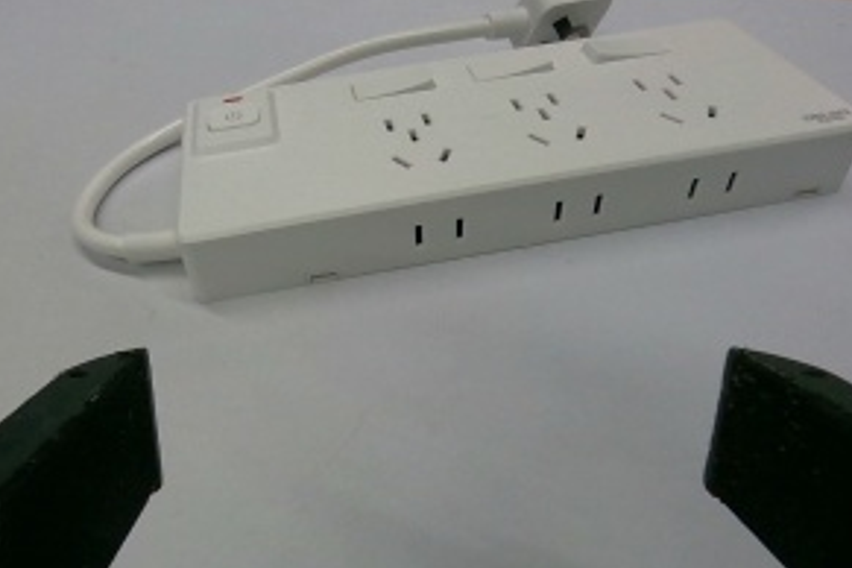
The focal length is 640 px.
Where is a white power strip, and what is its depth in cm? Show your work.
Position in the image: (449, 159)
Edges: (183, 203), (830, 93)
Apparent span = √((830 − 183)² + (203 − 93)²) = 656 px
Actual span ≈ 21.0 cm
Distance from the camera = focal length × actual span ÷ apparent span = 640 × 21.0 ÷ 656 = 20.5 cm
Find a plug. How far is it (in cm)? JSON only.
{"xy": [563, 24], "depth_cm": 26.4}
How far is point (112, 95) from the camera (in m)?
0.30
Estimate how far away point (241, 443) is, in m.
0.16
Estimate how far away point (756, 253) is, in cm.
19.3
